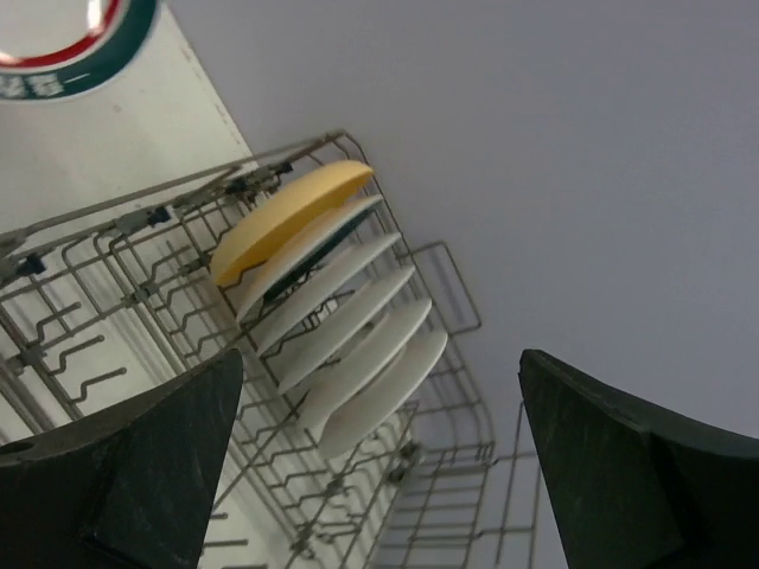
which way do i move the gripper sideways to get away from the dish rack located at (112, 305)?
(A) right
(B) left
(A)
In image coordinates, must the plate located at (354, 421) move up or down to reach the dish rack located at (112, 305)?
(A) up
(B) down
(A)
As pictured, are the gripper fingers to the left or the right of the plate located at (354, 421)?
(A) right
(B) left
(A)
